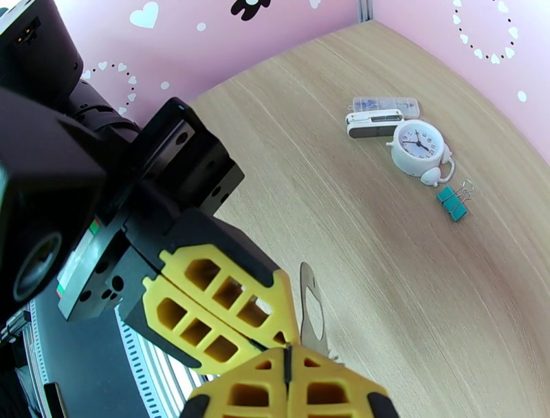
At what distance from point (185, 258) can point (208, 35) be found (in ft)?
2.200

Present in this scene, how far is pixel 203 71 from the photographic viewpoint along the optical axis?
640 mm

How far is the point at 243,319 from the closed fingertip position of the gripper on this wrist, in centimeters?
2.2

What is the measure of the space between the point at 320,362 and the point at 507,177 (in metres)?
0.502

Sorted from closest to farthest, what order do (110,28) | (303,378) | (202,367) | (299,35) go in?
(303,378), (202,367), (110,28), (299,35)

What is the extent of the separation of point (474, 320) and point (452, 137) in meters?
0.314

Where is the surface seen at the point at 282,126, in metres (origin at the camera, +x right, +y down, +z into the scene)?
(-0.005, -0.167, 0.521)

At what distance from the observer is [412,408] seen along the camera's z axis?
28.6 centimetres

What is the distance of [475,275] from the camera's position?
34.0cm

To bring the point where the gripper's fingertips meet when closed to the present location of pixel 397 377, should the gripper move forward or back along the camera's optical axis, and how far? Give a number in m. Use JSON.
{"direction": "forward", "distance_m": 0.221}

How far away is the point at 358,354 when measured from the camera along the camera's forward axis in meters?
0.337

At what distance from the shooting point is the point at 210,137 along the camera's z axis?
0.114m

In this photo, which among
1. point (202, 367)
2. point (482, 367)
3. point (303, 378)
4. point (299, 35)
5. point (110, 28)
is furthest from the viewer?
point (299, 35)

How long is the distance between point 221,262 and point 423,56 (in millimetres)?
696

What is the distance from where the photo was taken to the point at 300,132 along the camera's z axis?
0.506m

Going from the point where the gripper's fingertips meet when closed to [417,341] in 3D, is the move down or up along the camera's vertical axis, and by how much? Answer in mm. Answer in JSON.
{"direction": "down", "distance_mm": 116}

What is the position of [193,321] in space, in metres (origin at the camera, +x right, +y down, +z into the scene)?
(-0.033, 0.037, 0.094)

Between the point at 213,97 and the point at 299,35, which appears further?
the point at 299,35

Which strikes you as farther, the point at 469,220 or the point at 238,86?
the point at 238,86

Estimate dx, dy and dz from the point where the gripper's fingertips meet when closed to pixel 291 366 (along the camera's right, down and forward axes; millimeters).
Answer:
(-1, -6, -14)

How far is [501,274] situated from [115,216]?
45.9 centimetres

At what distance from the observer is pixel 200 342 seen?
3.70 inches

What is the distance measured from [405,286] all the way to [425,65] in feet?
1.621

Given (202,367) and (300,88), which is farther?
(300,88)

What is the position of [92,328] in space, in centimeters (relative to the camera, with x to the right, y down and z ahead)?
(-37.2, 21.5, 42.4)

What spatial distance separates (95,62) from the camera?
465 mm

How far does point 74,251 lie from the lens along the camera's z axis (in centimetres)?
9.0
